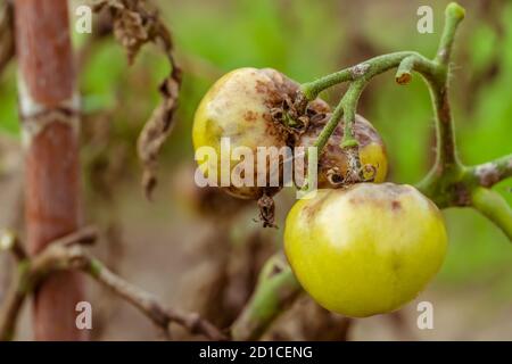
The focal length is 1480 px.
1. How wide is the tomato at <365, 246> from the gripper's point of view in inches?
2.0
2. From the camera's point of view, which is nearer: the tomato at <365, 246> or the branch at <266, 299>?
tomato
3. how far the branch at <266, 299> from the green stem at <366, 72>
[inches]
6.5
